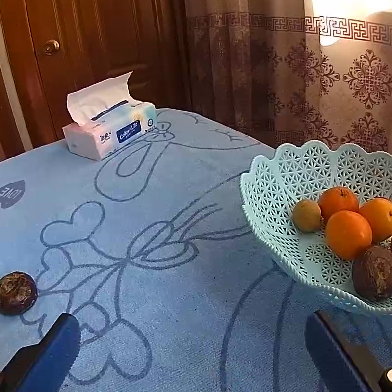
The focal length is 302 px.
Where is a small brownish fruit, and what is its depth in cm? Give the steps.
Position in the image: (307, 215)
Edges: (307, 198), (307, 233)
Span in pixels = 233 − 198 = 35 px
Actual span ≈ 3.0 cm
Distance = focal length × actual span / span in pixels = 302 × 3.0 / 35 = 25.9 cm
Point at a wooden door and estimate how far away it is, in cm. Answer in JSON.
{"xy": [97, 6], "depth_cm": 97.8}
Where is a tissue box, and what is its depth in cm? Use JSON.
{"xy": [112, 133], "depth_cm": 41.6}
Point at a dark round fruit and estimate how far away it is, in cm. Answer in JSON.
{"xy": [375, 273], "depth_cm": 18.4}
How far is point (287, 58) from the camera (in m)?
0.816
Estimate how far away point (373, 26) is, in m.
0.476
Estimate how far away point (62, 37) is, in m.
1.015
